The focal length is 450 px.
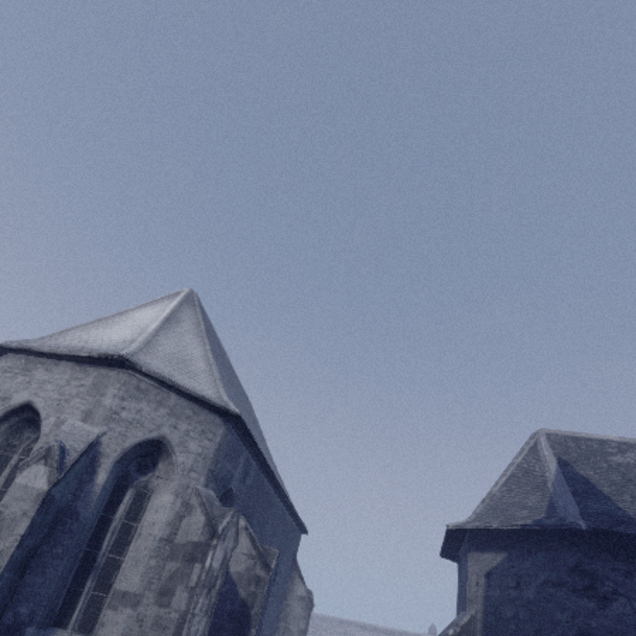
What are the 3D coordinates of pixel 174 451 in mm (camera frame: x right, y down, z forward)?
(-3019, 2936, 9630)

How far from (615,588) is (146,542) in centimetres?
1068

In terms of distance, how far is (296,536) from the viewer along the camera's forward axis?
17.3 metres

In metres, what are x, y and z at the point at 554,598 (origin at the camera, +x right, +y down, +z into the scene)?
(5.85, 7.00, 10.01)

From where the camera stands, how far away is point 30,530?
6.99m

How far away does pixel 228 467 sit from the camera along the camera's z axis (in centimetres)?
1091

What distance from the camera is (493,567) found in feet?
38.1

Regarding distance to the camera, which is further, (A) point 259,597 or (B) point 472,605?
(B) point 472,605

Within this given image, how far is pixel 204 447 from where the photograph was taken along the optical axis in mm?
10102

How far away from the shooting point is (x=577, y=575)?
9.94 m

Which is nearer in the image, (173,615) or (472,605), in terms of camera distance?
(173,615)

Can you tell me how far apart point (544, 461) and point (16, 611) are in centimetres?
1393

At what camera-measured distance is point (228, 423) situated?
10.9m

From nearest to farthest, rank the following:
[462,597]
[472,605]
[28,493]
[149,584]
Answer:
[28,493]
[149,584]
[472,605]
[462,597]

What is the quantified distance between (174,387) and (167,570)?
369 centimetres

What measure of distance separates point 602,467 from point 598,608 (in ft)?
16.3

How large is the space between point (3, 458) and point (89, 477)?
6.66 feet

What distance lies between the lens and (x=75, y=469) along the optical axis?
809 centimetres

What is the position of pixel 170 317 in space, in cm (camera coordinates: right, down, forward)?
(-398, 13, 1282)

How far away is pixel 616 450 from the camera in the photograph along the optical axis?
47.1 ft

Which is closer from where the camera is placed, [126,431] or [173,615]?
[173,615]

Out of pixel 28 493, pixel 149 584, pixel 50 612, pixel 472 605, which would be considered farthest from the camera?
pixel 472 605

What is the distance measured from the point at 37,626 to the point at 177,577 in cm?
218
